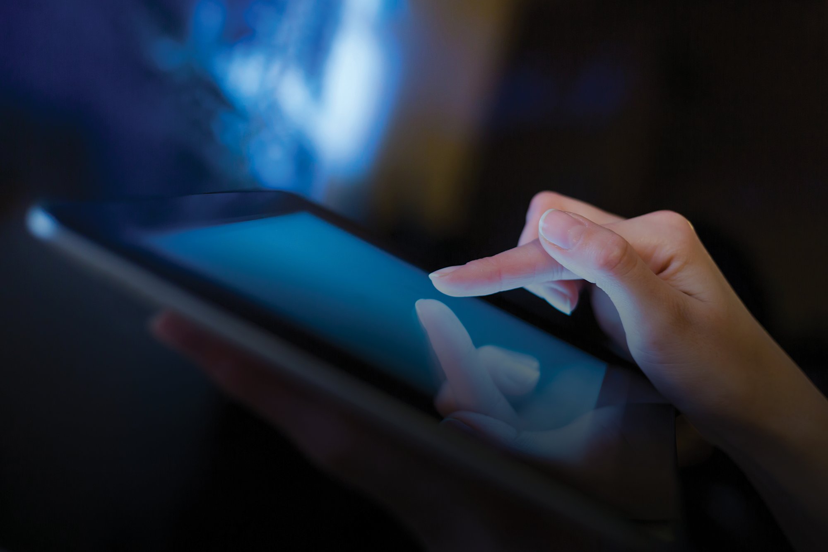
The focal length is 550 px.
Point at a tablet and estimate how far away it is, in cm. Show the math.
Location: (395, 345)
Endpoints: (38, 206), (674, 479)
Span in the image = sqrt((674 - 38)^2 + (479 - 206)^2) = 692 px
Real span ≈ 23.0 cm
Distance = focal length * real span / span in the image = 550 * 23.0 / 692 = 18.3 cm
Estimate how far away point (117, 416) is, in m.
0.181
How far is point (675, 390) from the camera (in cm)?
24.9
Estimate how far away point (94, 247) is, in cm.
14.9
